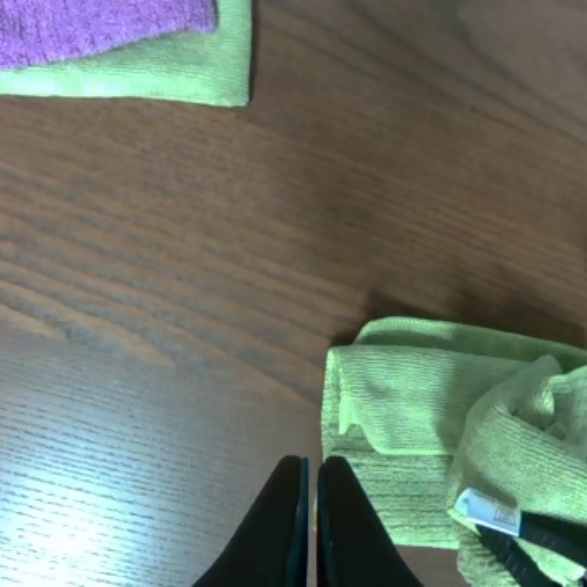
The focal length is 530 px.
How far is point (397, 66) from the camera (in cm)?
31.1
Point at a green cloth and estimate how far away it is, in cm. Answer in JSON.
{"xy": [460, 401], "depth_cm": 28.8}
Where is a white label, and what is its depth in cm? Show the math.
Position in the image: (478, 506)
Opposite edges: (459, 499), (518, 525)
Apparent span = √((518 − 459)² + (525 − 499)²) = 64 px
Actual span ≈ 2.6 cm
Depth = focal length × actual span ÷ apparent span = 530 × 2.6 ÷ 64 = 21.5 cm
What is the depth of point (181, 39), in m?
0.266
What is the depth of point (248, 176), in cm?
29.4
